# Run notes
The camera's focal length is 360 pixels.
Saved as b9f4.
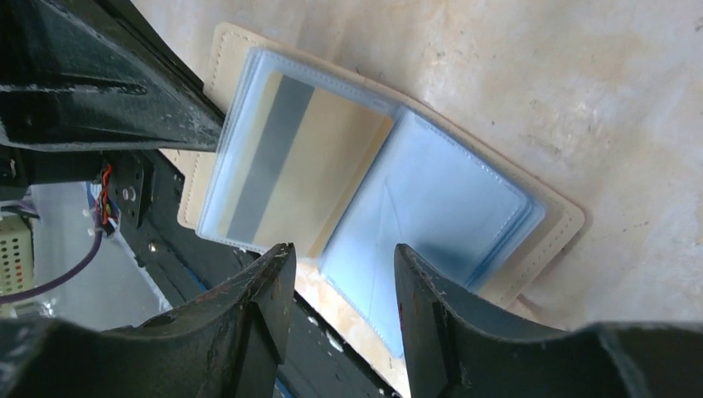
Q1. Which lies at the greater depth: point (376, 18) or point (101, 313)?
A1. The more distant is point (101, 313).

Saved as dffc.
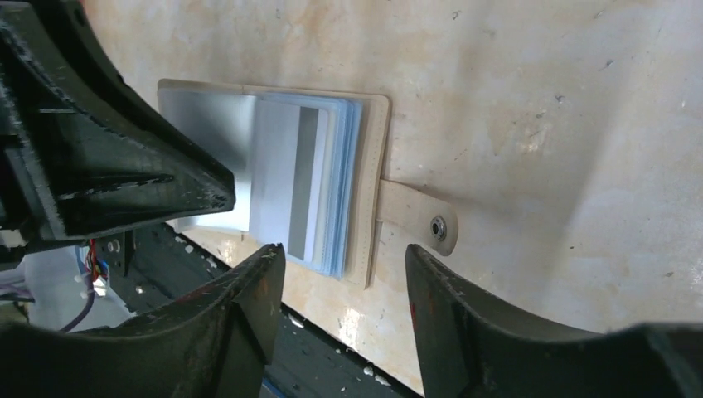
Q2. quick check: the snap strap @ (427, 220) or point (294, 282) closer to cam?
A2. The closer one is the snap strap @ (427, 220).

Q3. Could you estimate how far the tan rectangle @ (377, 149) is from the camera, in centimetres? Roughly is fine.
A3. 18 cm.

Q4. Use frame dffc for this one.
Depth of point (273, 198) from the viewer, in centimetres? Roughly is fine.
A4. Its depth is about 21 cm.

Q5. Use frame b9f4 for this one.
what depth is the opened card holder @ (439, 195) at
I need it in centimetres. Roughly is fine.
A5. I'd say 14 cm.

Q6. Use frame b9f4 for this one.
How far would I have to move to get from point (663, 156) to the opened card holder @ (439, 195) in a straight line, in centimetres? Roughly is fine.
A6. About 7 cm apart.

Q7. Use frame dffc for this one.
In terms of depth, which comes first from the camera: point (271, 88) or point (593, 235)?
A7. Point (593, 235) sits closer.

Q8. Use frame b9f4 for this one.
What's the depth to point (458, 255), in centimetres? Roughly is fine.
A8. It's about 14 cm away.

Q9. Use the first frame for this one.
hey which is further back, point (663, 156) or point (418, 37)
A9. The more distant is point (418, 37).

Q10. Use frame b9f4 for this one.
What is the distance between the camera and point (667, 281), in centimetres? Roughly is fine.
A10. 11 cm.

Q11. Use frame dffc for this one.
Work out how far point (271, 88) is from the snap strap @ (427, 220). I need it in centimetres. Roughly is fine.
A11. Close to 13 cm.

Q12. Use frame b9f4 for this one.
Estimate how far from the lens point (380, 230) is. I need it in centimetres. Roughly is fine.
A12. That's 16 cm.

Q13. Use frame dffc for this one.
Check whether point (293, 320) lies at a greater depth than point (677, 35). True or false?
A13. True

